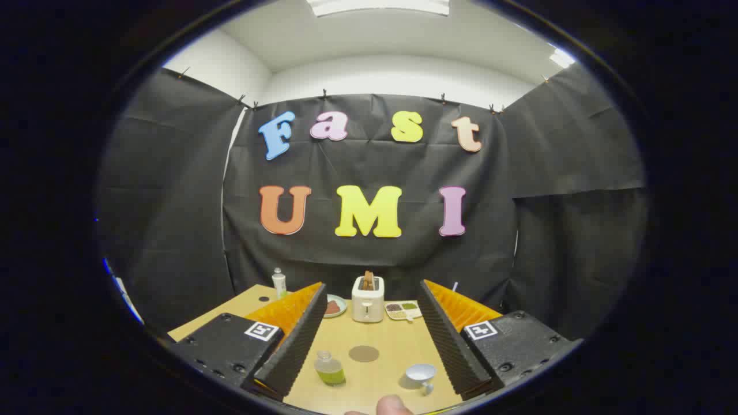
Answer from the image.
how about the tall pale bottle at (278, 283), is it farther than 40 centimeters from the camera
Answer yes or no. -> Yes
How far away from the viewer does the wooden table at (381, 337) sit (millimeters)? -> 506
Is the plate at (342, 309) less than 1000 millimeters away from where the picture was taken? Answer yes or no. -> Yes
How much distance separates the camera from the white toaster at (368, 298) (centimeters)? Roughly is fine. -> 60
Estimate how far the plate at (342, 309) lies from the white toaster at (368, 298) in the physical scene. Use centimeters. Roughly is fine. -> 19
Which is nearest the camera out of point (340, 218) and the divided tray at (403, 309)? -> divided tray at (403, 309)
